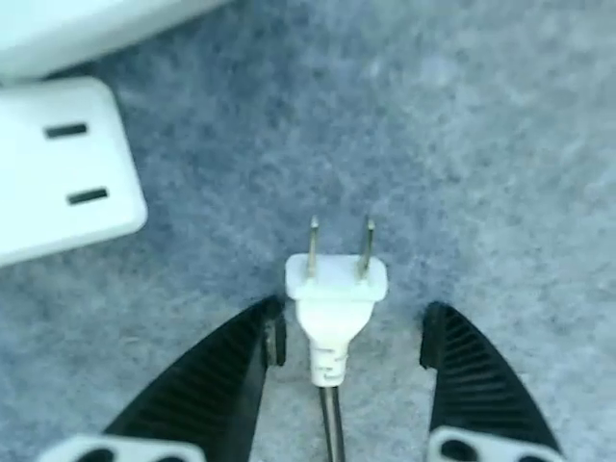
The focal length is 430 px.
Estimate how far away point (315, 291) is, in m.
0.100
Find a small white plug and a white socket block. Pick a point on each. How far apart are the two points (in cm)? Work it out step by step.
Small white plug: pixel (334, 289), depth ~ 10.0 cm
White socket block: pixel (71, 194), depth ~ 7.8 cm
Offset in the image plane ~ 5.2 cm
Depth offset = 10.0 - 7.8 = 2.2 cm
Total distance = sqrt(offset in the image plane**2 + depth offset**2) = sqrt(5.2**2 + 2.2**2) = 5.6 cm
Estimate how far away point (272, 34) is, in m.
0.088
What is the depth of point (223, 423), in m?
0.085
